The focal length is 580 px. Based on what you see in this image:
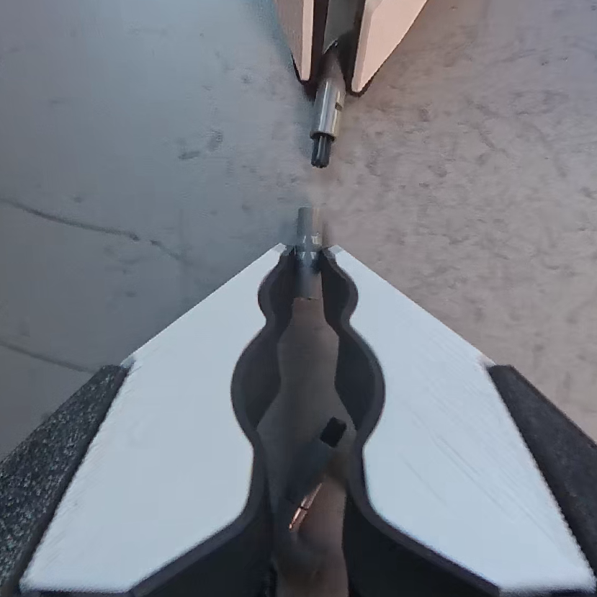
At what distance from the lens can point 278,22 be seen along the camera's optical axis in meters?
0.17

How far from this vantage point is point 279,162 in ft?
0.53

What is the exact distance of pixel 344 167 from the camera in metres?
0.16

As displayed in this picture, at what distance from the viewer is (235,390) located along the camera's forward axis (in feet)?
0.30

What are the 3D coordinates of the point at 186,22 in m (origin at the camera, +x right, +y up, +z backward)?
(-0.032, 0.078, -0.169)

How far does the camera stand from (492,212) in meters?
0.15

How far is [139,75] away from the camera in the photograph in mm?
167

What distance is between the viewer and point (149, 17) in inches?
6.68

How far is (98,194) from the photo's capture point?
16.3cm

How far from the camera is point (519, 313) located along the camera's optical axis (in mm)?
150
